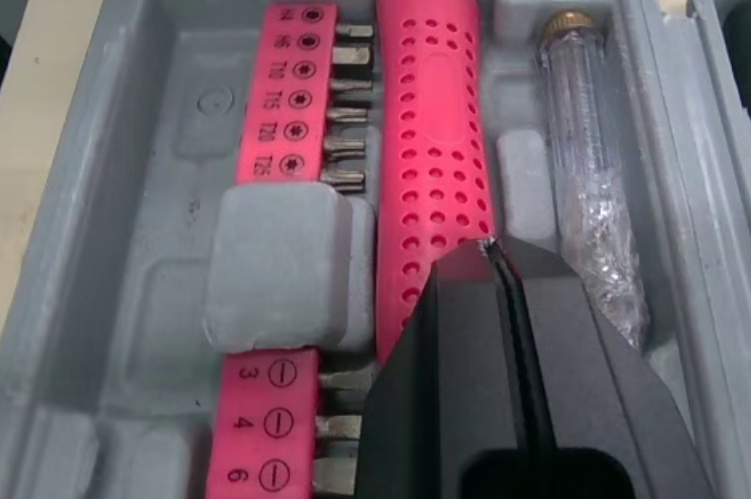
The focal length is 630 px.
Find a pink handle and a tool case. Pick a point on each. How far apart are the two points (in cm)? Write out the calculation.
Pink handle: pixel (436, 199), depth ≈ 11.6 cm
Tool case: pixel (80, 485), depth ≈ 9.9 cm
Offset across the image ≈ 7.3 cm
Depth offset = 11.6 − 9.9 = 1.7 cm
Straight-line distance = √(offset across the image² + depth offset²) = √(7.3² + 1.7²) = 7.5 cm
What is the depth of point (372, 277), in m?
0.114
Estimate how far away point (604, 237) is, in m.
0.115
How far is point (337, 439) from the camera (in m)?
0.103
